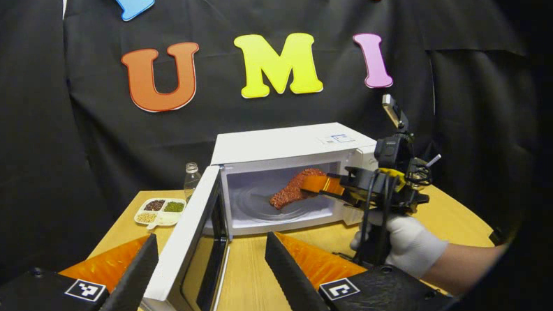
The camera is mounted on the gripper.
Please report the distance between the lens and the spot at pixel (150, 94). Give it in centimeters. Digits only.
69.3
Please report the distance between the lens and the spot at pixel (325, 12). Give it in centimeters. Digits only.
80.4
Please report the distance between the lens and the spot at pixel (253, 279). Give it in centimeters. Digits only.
39.8
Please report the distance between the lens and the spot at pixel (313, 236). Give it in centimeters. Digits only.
53.7
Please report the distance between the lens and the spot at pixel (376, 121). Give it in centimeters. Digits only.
97.0
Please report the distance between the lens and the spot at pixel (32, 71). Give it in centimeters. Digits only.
35.5
